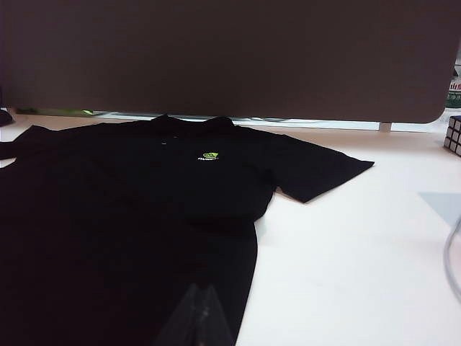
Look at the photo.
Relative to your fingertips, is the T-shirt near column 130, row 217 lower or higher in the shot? In the shot, the T-shirt near column 130, row 217 appears higher than the fingertips.
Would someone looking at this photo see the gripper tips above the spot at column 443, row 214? No.
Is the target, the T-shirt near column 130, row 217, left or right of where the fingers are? My answer: left.
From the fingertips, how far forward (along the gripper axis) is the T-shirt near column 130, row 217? 0.262 m more.
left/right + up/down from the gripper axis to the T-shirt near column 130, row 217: It's 0.130 m left and 0.186 m down in the gripper's frame.
